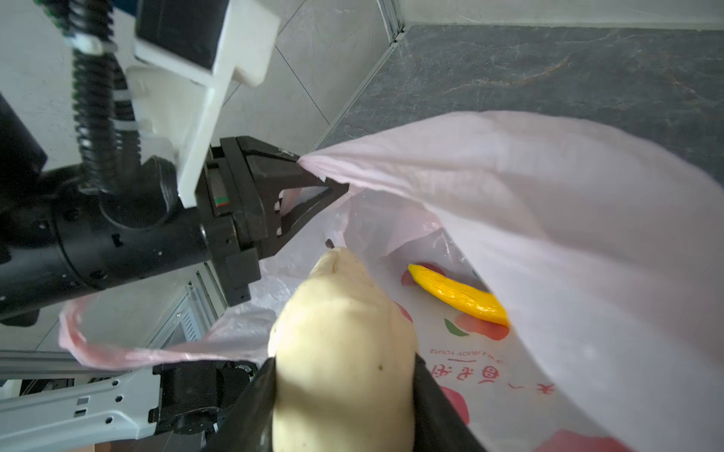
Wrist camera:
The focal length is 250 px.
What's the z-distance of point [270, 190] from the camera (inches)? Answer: 6.1
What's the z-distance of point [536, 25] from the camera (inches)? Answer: 17.0
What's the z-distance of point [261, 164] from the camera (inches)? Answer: 6.1
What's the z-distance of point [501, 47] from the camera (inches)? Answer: 17.7
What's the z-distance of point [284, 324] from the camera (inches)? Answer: 3.5
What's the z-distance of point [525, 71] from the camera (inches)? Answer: 16.1
